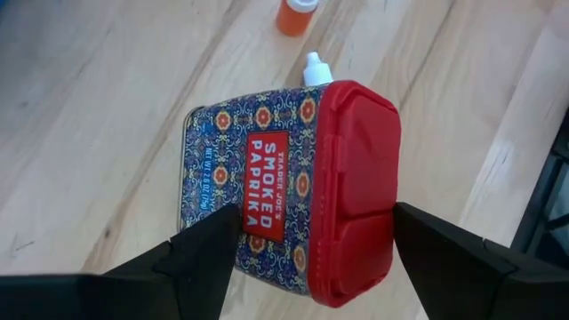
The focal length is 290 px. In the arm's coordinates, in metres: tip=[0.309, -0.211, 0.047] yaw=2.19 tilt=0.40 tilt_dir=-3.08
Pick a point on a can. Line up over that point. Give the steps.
Can: at (289, 192)
Going straight down, the gripper lands at: (313, 213)
Offset right in the picture ~ -0.012 m
Offset up in the picture ~ 0.010 m
Picture right, in the arm's axes = (cos(yaw), sin(yaw)) = (cos(2.19), sin(2.19)) = (-0.580, 0.814)
Picture up, in the arm's axes = (-sin(yaw), cos(yaw)) = (-0.814, -0.580)
Move = offset right * picture right + offset up * picture up = -0.012 * (-0.580, 0.814) + 0.010 * (-0.814, -0.580) = (-0.001, -0.016) m
New position = tip + move = (0.309, -0.211) + (-0.001, -0.016) = (0.308, -0.227) m
Distance to move = sqrt((-0.001)**2 + (-0.016)**2) = 0.016 m
Already lined up (within 0.02 m)? 0.016 < 0.02, so yes
